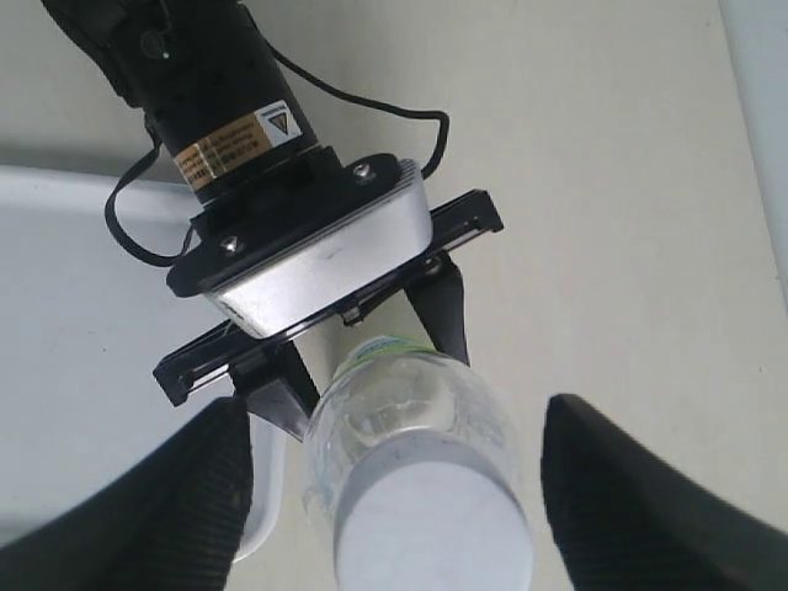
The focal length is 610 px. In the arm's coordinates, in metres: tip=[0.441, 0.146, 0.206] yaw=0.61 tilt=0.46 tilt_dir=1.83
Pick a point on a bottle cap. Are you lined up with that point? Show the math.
Bottle cap: pixel (431, 531)
Going straight down, the gripper lands at: (397, 437)
Offset right in the picture ≈ 0.005 m
Offset up in the picture ≈ -0.016 m
Picture right, in the arm's axes = (cos(yaw), sin(yaw)) = (cos(0.61), sin(0.61)) = (0.820, 0.573)
Picture up, in the arm's axes = (-sin(yaw), cos(yaw)) = (-0.573, 0.820)
Move = offset right * picture right + offset up * picture up = 0.005 * (0.820, 0.573) + (-0.016) * (-0.573, 0.820) = (0.013, -0.010) m
New position = tip + move = (0.441, 0.146) + (0.013, -0.010) = (0.454, 0.136) m
Length of the move = sqrt(0.013^2 + (-0.010)^2) = 0.016 m
Lined up (within 0.02 m)? 0.016 < 0.02, so yes
